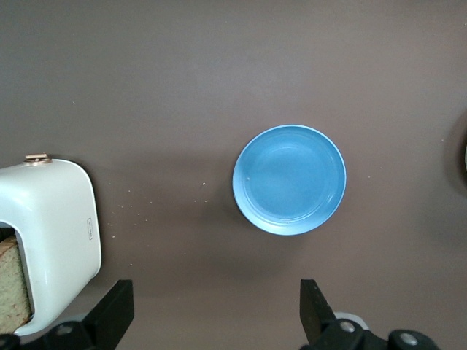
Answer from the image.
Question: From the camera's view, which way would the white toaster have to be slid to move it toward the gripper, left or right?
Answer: right

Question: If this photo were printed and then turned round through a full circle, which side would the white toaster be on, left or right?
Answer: left

